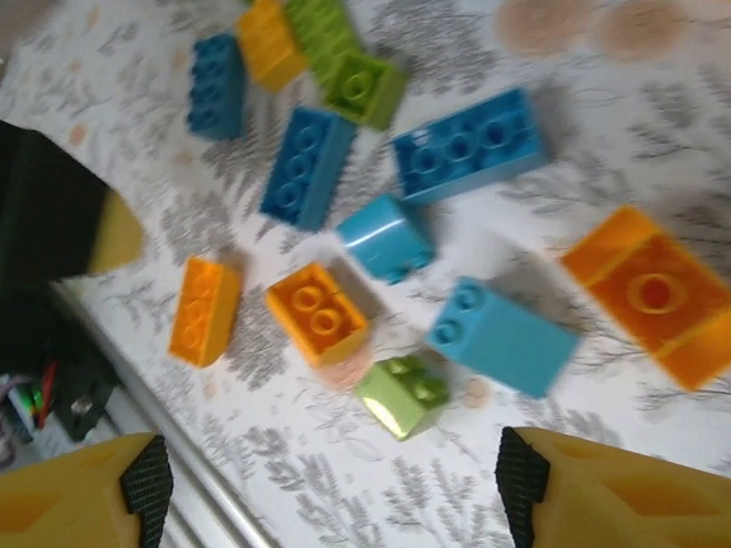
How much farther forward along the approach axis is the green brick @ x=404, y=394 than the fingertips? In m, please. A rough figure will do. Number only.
0.10
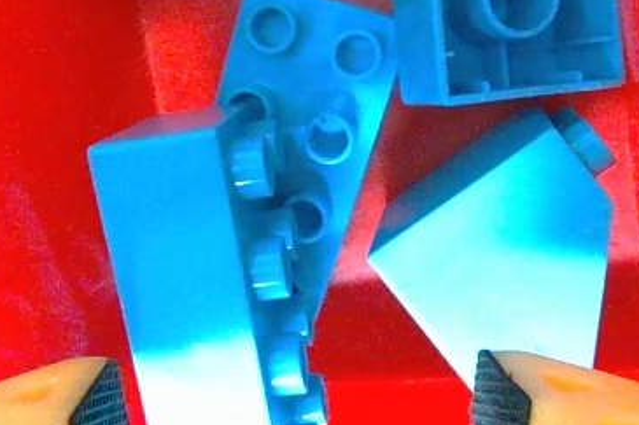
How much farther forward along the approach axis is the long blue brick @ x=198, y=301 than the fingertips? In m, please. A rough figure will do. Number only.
0.01
